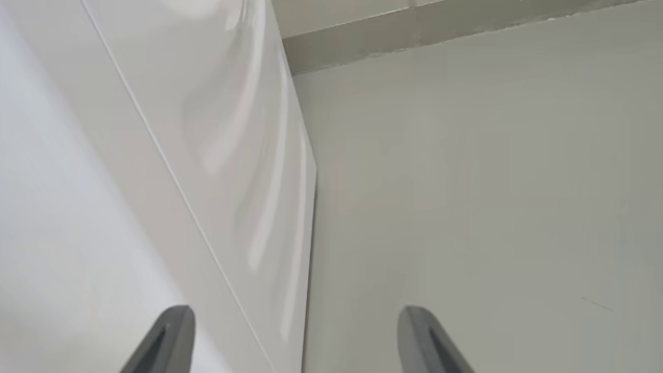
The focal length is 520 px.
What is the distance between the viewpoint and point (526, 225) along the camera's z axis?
0.566 m

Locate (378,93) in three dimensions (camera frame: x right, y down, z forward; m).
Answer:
(0.072, -0.144, 0.845)

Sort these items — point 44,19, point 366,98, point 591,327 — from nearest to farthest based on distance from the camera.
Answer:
point 44,19, point 591,327, point 366,98

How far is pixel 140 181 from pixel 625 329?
1.376 ft

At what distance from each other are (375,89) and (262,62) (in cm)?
38.8

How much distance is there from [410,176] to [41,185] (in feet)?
1.694

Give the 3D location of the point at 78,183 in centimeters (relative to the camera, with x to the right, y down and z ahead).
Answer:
(-10.4, -0.2, 20.5)

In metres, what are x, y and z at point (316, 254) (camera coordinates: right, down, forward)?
(-0.017, 0.079, 0.595)

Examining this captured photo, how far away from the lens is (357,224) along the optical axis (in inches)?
24.52

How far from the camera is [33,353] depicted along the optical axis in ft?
0.966

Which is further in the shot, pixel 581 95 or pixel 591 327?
pixel 581 95

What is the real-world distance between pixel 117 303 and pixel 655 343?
1.386 ft

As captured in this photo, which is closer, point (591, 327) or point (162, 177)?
point (162, 177)

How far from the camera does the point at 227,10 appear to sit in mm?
410

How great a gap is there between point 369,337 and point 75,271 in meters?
0.319

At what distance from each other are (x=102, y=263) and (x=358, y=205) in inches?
17.08

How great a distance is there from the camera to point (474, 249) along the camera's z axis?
0.556 metres

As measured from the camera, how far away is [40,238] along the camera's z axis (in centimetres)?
22.7

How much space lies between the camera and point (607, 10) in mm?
881

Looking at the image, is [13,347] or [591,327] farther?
[591,327]

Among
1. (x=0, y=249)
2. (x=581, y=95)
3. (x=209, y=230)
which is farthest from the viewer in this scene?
(x=581, y=95)

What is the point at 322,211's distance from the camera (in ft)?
2.131

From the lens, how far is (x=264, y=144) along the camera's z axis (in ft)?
1.497
